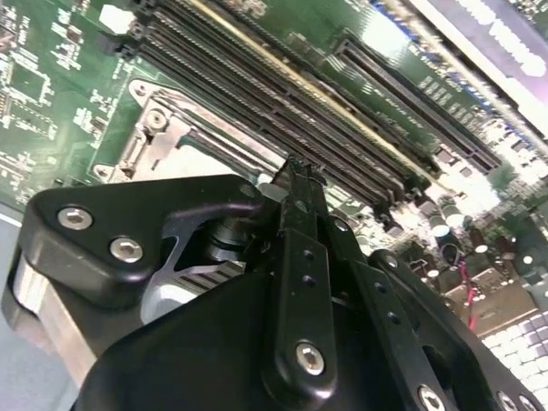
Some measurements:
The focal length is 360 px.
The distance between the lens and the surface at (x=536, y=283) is 18cm.
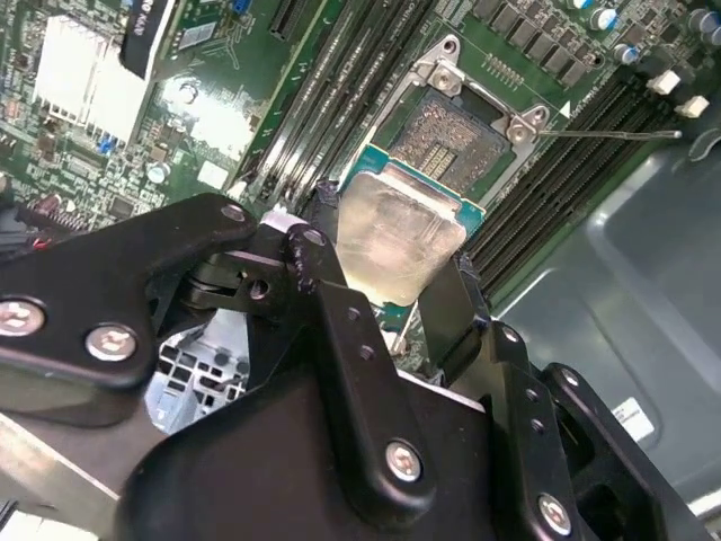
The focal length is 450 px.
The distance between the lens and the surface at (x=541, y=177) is 23cm.
